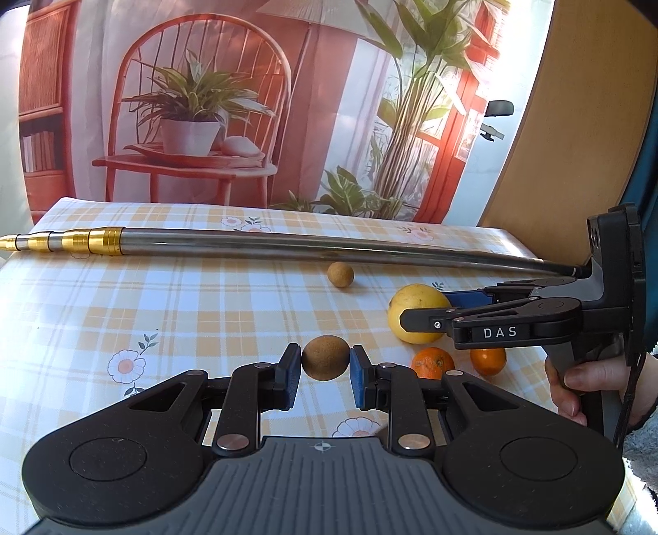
Input: the depth at the spot at pixel (x=84, y=187), in mm? No need to be exact.
Output: 583
Input: how far between the spot at pixel (x=466, y=270) and the spot at pixel (x=84, y=187)
Report lengths in mm. No need to be exact.
Output: 859
Input: Is the spot at pixel (x=561, y=270) more remote from the camera than the spot at pixel (x=509, y=390)? Write 1 for yes and 0 for no.
Output: 1
Input: whats closer to the camera the spot at pixel (x=466, y=270) or the spot at pixel (x=380, y=389)
Output: spot at pixel (x=380, y=389)
Input: Let me know the depth of the spot at pixel (x=317, y=83). Report lengths in mm. No need to be exact.
Output: 580
Input: Where along the depth axis is the spot at pixel (x=502, y=101), counting from the camera, in mm? No need to be exact.
Output: 722
